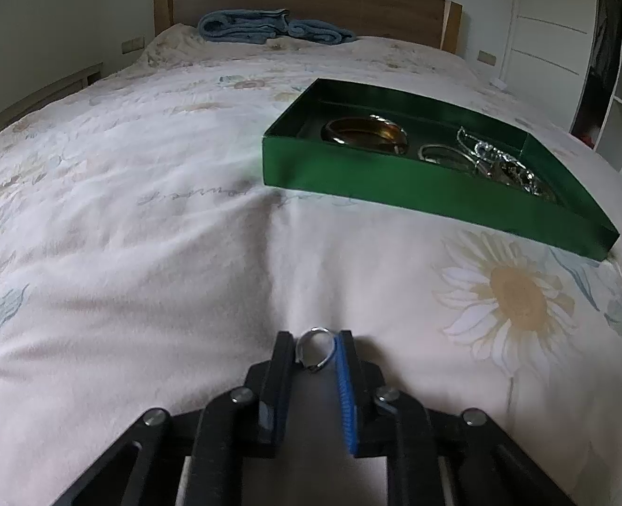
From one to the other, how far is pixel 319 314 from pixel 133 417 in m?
0.08

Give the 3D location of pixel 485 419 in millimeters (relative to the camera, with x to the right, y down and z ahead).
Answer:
(47, 44, 58)

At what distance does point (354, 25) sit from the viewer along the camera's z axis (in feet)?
4.07

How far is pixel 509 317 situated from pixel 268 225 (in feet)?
0.43

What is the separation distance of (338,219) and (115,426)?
0.472ft

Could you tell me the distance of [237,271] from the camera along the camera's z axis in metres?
0.13

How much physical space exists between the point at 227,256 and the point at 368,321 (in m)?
0.07

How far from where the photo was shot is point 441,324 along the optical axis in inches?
4.31

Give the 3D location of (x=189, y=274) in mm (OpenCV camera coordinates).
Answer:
(-55, 9, 122)

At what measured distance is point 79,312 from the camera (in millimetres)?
100

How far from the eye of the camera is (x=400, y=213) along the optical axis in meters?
0.16

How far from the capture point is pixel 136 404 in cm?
7.9

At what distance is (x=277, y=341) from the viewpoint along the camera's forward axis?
9.9 centimetres

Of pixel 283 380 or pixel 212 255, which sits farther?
pixel 212 255

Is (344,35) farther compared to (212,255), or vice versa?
(344,35)

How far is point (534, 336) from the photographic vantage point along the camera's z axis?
104 millimetres

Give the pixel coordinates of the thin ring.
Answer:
[314, 355]

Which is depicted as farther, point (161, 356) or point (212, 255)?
point (212, 255)
